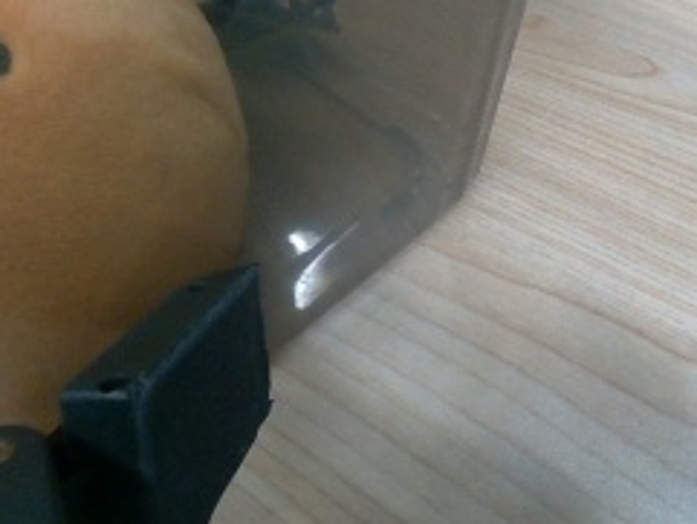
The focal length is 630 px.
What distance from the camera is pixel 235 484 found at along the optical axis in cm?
12.8

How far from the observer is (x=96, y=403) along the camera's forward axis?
0.066 m

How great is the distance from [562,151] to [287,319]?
9.1cm

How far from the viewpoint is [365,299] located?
0.151m

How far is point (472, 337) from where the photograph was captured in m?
0.142

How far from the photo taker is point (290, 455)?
5.14 inches

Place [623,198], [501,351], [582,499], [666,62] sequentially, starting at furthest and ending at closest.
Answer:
1. [666,62]
2. [623,198]
3. [501,351]
4. [582,499]

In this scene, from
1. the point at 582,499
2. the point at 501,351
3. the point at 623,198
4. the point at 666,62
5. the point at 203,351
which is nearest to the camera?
the point at 203,351

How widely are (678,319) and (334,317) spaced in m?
0.082

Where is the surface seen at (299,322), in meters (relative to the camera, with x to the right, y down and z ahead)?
(-0.011, 0.014, 0.147)

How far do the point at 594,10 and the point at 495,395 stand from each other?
0.151m

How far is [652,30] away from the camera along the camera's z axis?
8.02 inches

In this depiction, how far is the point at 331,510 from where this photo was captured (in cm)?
12.4

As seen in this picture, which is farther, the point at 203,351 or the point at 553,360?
the point at 553,360

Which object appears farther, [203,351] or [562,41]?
[562,41]

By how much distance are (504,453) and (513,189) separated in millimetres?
73

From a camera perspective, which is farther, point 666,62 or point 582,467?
point 666,62

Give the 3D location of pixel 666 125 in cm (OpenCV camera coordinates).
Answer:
(9.5, -4.1, 17.7)

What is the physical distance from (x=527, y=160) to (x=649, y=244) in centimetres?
4.1

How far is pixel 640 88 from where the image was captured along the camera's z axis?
0.187 meters

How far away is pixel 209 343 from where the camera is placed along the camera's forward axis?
0.080 meters

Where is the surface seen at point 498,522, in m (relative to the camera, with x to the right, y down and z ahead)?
(0.029, 0.051, 0.119)

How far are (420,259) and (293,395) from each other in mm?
45
